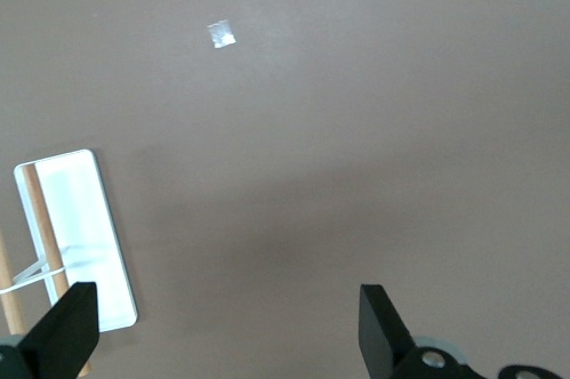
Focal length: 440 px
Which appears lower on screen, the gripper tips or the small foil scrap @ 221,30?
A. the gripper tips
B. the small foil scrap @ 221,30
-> A. the gripper tips
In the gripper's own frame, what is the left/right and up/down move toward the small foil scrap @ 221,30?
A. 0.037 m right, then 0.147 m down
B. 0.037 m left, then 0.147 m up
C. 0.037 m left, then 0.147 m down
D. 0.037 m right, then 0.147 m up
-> B. 0.037 m left, then 0.147 m up
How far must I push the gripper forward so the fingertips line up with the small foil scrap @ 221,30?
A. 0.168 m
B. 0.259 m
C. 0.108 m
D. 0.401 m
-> D. 0.401 m
